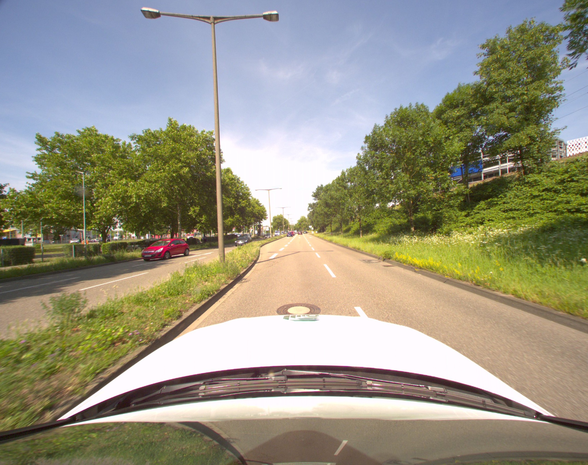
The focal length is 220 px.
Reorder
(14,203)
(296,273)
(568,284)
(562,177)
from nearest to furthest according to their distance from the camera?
(568,284) < (296,273) < (562,177) < (14,203)

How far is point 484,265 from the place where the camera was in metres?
6.03

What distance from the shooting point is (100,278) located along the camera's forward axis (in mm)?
8968

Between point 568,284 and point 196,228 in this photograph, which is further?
point 196,228

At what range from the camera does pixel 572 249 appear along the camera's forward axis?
21.1 ft

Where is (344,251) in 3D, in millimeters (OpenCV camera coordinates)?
(3551, 1559, 16973)

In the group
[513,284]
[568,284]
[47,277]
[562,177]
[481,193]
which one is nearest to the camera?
[568,284]

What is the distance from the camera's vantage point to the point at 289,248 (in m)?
21.7

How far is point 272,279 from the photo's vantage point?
7.26m

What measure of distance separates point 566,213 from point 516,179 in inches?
316

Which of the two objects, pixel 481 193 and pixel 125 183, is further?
pixel 125 183

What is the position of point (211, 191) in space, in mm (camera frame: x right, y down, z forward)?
(-10978, -4996, 27900)

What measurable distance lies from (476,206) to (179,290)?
21.9 metres

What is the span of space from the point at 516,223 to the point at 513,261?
7777 mm

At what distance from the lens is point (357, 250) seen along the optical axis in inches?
649

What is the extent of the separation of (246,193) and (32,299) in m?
35.2

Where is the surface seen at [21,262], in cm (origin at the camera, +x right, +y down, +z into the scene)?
(-2214, 247, 1761)

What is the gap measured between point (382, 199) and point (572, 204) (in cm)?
896

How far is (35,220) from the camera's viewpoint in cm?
2257

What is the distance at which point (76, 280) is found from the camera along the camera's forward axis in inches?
347

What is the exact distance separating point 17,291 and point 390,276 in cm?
1228

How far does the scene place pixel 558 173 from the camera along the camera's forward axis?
1348 centimetres

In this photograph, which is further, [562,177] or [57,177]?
[57,177]
